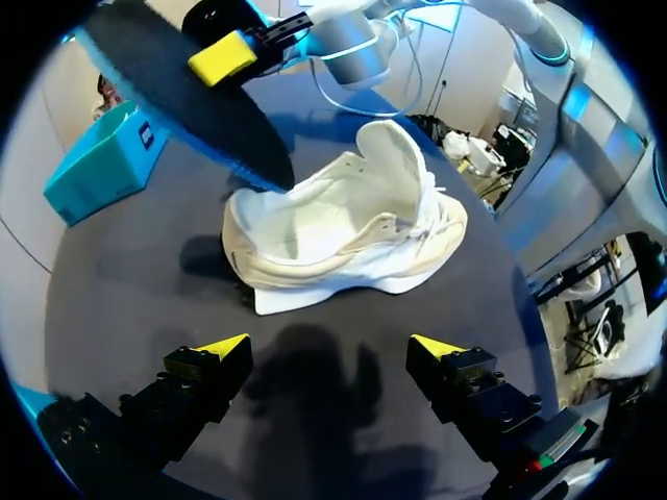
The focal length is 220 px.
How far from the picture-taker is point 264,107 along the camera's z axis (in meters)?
0.46

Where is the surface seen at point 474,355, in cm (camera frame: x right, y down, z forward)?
(5.9, 4.2, 7.0)

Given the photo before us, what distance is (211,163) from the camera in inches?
13.23

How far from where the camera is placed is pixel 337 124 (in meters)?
0.43

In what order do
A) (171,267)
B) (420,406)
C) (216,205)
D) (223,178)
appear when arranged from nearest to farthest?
(420,406)
(171,267)
(216,205)
(223,178)

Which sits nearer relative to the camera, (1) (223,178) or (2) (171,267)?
(2) (171,267)

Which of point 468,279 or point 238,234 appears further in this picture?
point 468,279

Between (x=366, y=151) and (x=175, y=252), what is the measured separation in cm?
26.2

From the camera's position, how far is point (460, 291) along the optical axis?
0.831 feet

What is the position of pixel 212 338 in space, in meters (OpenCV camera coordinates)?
(-0.127, 0.088, 0.198)

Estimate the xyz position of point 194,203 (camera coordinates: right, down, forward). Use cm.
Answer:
(-21.0, -7.9, 28.5)

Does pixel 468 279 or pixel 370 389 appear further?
pixel 468 279

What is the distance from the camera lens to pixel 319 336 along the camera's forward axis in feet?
0.70

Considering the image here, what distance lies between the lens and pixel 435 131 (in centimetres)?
179.9

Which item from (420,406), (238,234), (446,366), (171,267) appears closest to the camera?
(446,366)

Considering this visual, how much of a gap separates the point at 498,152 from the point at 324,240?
2531 mm

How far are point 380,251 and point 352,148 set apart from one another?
29.2cm

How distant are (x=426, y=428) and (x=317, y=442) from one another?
11.7 cm

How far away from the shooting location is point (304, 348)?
0.21m

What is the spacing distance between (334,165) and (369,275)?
10.3 centimetres

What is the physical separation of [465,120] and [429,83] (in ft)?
2.17

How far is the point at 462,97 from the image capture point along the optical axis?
1609 mm

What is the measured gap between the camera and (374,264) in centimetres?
18.5
